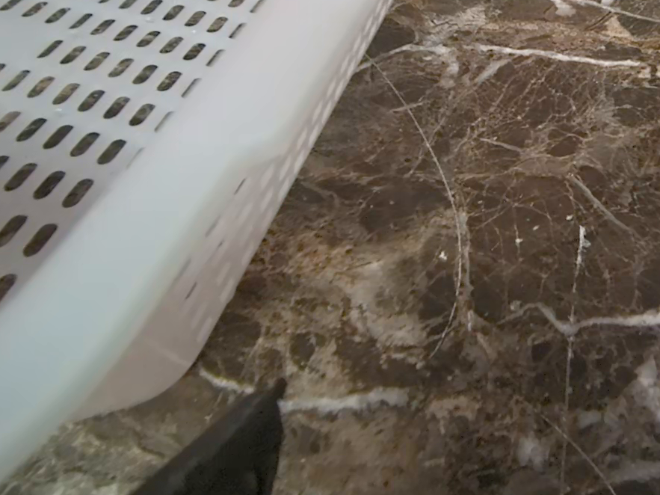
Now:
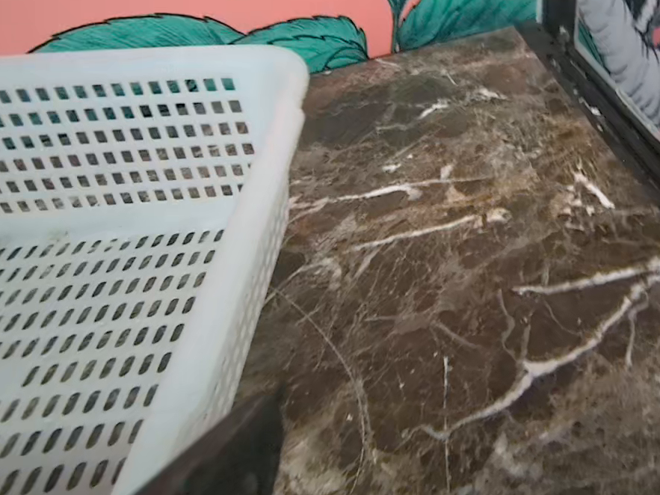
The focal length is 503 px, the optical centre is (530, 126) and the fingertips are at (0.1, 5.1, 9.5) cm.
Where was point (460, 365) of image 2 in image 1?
[600, 244]
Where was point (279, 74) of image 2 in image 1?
out of view
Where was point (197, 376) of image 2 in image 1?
[263, 120]
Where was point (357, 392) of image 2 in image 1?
[458, 226]
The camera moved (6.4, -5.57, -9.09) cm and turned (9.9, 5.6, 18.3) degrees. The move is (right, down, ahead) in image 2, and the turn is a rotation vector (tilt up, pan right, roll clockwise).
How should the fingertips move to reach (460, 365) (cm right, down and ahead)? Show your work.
Match in image 1: (600, 244)
Lens distortion: small
Corrected for the turn = (600, 244) rotated by (-9.9, -5.6, -18.3) degrees = (602, 315)
Parallax in x = 602 - 460 = 142 px
Pixels from centre = 602 - 530 = 72 px
Depth = (focal length * move right - pixels from centre * move ahead) / parallax = (503 * 6.4 - 72 * (-9.09)) / 142 = (3219.2 - (-654.48)) / 142 = 3873.68 / 142 = 27.3 cm
Right of the camera ≈ -3.8 cm
Down from the camera ≈ 12.0 cm
Offset = (right, down, depth) - fingertips = (-3.8, 12.0, 27.3) - (0.1, 5.1, 9.5) = (-3.9, 6.9, 17.8) cm
Would closing now pinch that exact spot? no
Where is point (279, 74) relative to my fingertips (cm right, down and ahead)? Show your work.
Match in image 1: out of view, so can't triangulate
Estimated depth ≈ 29.5 cm
Right of the camera ≈ -14.7 cm
Down from the camera ≈ -2.9 cm
Offset = (right, down, depth) - fingertips = (-14.7, -2.9, 29.5) - (0.1, 5.1, 9.5) = (-14.8, -8.0, 20.0) cm
Would closing now pinch that exact spot? no
